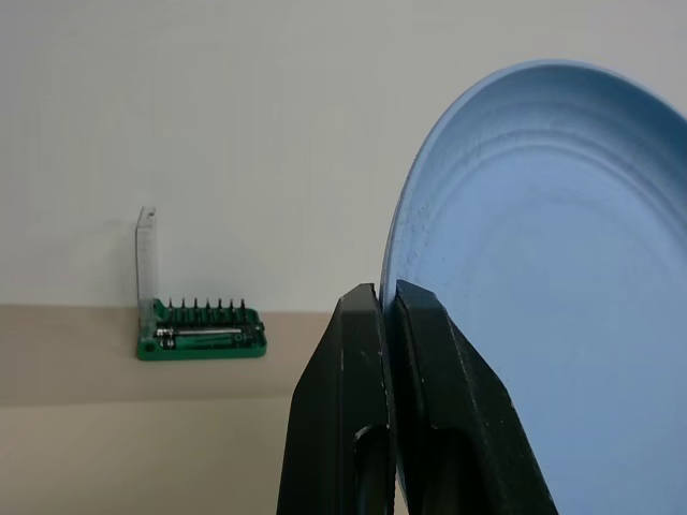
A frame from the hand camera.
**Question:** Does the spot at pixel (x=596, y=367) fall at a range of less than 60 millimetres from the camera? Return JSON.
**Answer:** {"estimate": false}

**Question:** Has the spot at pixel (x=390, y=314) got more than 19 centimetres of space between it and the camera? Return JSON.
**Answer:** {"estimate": false}

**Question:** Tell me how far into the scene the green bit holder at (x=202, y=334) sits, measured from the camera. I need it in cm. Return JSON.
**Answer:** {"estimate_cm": 53.0}

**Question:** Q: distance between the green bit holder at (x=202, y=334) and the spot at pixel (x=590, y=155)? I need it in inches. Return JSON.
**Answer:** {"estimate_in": 18.8}

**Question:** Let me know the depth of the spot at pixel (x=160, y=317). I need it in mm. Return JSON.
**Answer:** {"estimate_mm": 547}

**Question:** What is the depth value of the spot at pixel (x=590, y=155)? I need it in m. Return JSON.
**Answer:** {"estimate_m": 0.164}

